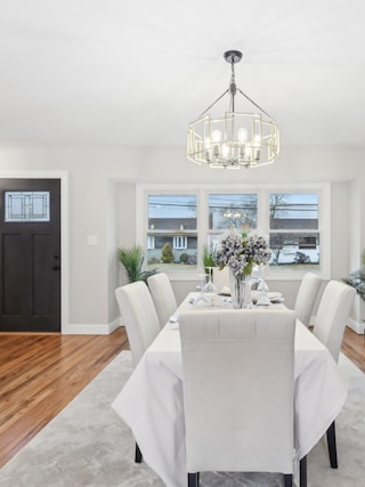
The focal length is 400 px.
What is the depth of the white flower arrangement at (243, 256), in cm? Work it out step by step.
Edges: (216, 253), (271, 253)
Actual size ~ 33.9 cm
Apparent size = 271 - 216 = 55 px
Depth = focal length * actual size / apparent size = 400 * 33.9 / 55 = 246.5 cm
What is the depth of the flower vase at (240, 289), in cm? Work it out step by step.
Edges: (240, 274), (240, 309)
Actual size ~ 22.0 cm
Apparent size = 309 - 274 = 35 px
Depth = focal length * actual size / apparent size = 400 * 22.0 / 35 = 251.4 cm
